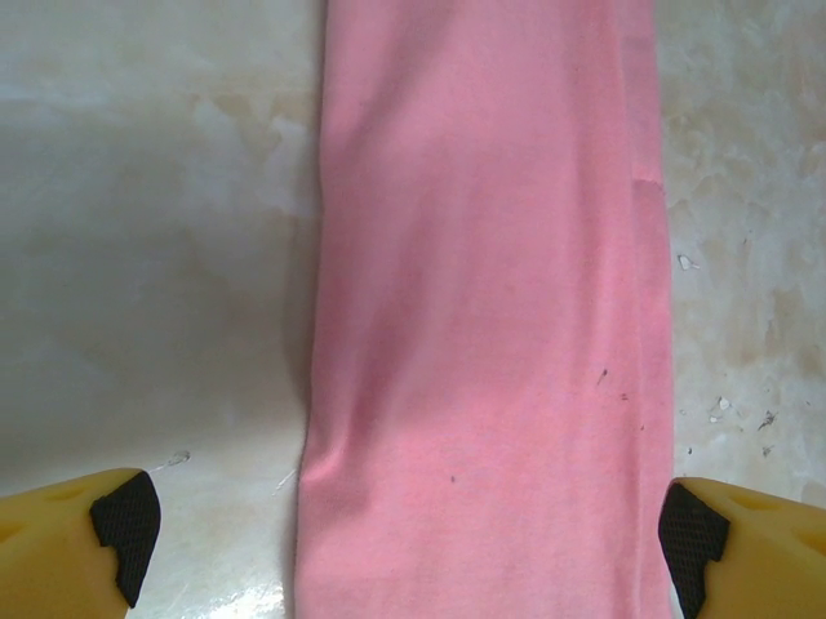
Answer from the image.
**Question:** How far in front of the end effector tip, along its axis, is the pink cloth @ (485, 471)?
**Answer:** 0.068 m along the approach axis.

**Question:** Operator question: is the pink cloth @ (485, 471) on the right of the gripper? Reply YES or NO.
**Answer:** YES

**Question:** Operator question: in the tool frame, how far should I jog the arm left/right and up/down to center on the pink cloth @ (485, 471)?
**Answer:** The gripper should go 0.028 m to the right and 0.057 m down.

